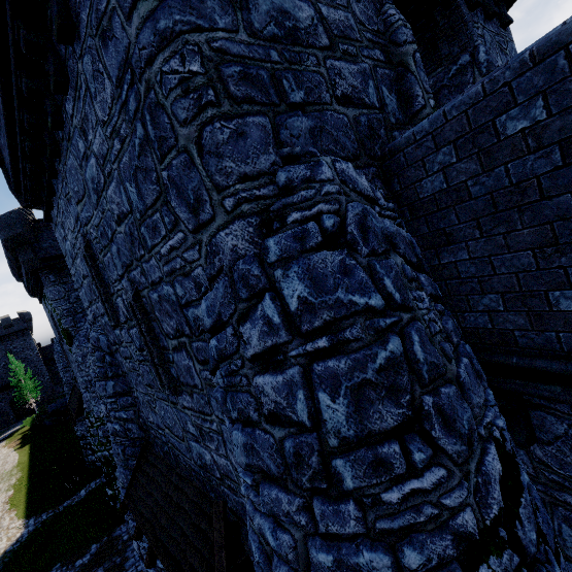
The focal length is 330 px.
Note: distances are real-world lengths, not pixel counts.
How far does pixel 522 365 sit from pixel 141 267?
4820mm

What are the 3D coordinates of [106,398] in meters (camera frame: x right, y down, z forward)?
(-5.04, 3.16, 9.10)

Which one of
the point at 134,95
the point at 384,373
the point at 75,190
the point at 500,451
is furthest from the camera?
the point at 75,190

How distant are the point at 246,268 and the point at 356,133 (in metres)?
2.11

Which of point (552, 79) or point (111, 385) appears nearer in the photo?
point (552, 79)

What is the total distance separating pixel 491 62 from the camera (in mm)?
6369

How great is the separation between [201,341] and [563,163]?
380 centimetres

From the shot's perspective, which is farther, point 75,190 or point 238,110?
point 75,190

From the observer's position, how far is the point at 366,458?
235 cm

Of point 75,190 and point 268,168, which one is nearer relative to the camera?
point 268,168

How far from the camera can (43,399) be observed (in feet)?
186

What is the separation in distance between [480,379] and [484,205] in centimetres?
162

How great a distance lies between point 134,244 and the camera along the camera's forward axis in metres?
4.78

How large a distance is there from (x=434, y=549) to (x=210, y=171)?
11.0ft

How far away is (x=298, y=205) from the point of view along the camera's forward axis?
278 cm

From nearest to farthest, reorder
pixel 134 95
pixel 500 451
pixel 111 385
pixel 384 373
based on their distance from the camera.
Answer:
1. pixel 384 373
2. pixel 500 451
3. pixel 134 95
4. pixel 111 385

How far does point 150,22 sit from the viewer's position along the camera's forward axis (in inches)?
109

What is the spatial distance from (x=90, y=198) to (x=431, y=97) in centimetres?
566

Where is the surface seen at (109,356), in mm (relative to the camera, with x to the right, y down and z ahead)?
(-4824, 1920, 8869)

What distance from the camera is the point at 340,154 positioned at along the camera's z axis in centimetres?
347

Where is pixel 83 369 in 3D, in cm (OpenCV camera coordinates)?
(-1121, 463, 1795)

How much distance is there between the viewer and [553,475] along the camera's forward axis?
3.93 meters

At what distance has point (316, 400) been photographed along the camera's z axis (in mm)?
2371
